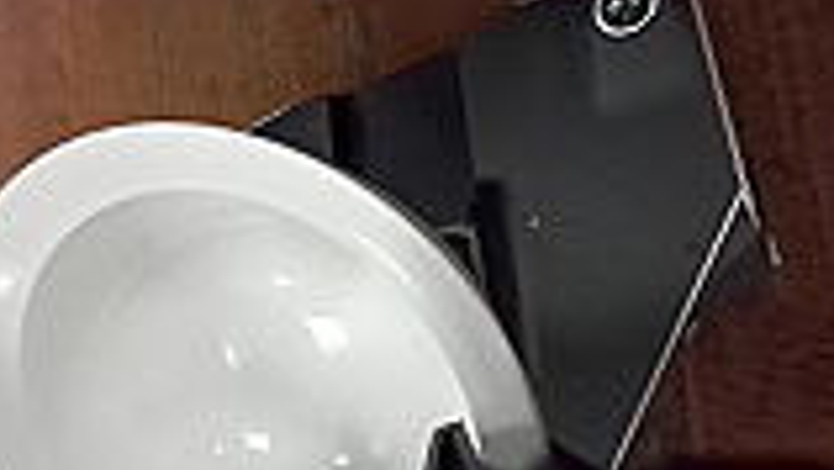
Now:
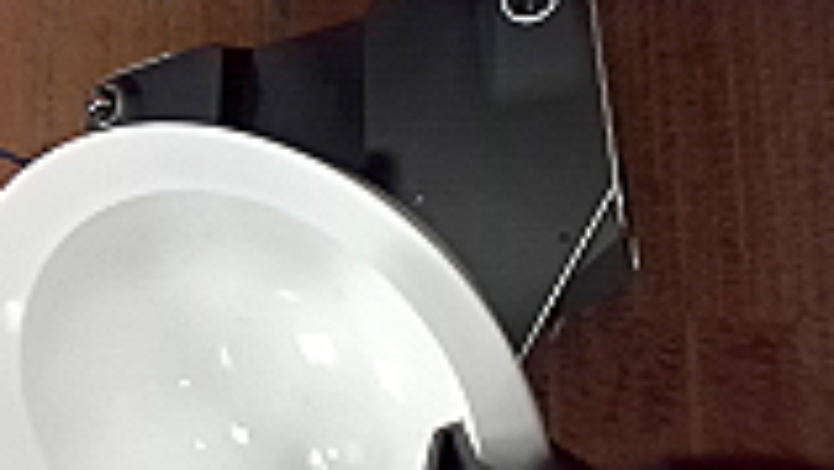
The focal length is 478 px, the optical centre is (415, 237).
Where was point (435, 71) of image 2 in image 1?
[535, 94]
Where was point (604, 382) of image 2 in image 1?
[749, 377]
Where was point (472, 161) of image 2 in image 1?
[585, 179]
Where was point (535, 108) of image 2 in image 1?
[646, 117]
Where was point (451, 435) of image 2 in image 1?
on the gripper
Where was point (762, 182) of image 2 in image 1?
out of view
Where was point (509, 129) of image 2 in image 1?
[620, 143]
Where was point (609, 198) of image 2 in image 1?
[741, 202]
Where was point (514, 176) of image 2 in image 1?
[632, 190]
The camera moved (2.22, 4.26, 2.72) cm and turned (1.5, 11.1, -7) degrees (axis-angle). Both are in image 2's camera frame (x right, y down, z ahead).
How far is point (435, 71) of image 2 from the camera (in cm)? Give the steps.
Match in image 1: (535, 94)
Lens distortion: small
Without the rotation = (535, 94) rotated by (-1.5, -11.1, 7) degrees = (455, 121)
Disparity in y = 121 - 71 = 50 px
Pixels from centre = 121 - 237 = -116 px
Depth = (focal length · move down - pixels from centre · move ahead) / disparity = (478 · 4.26 - (-116) · 2.72) / 50 = (2036.28 - (-315.52)) / 50 = 2351.8 / 50 = 47.0 cm
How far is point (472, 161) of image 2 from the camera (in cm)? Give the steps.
Match in image 1: (585, 179)
Lens distortion: small
Without the rotation = (585, 179) rotated by (-1.5, -11.1, 7) degrees = (491, 209)
Disparity in y = 209 - 161 = 48 px
Pixels from centre = 209 - 237 = -28 px
Depth = (focal length · move down - pixels from centre · move ahead) / disparity = (478 · 4.26 - (-28) · 2.72) / 48 = (2036.28 - (-76.16)) / 48 = 2112.44 / 48 = 44.0 cm
